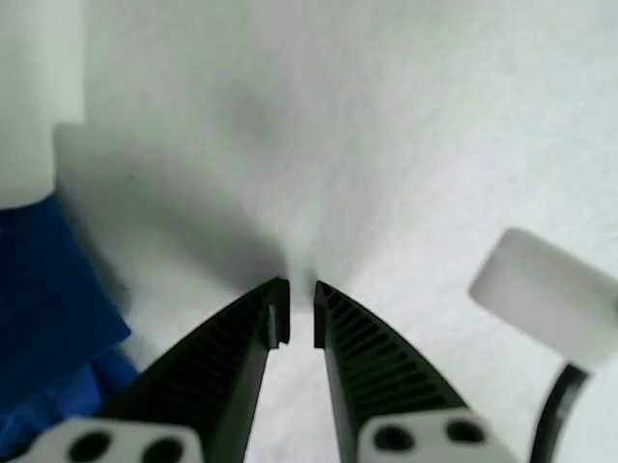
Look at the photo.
Find the distance between the blue shirt at (48, 318) and the camera. [inches] Leave out the unit. -> 4.4
Tell me the distance from the camera to point (490, 66). [inches] Leave out the unit. -> 4.7
Are the camera and point (389, 180) separated by more than 10 inches? (Y/N) -> N
Let me know the depth of point (321, 78). [inches] Leave out the unit. -> 4.5
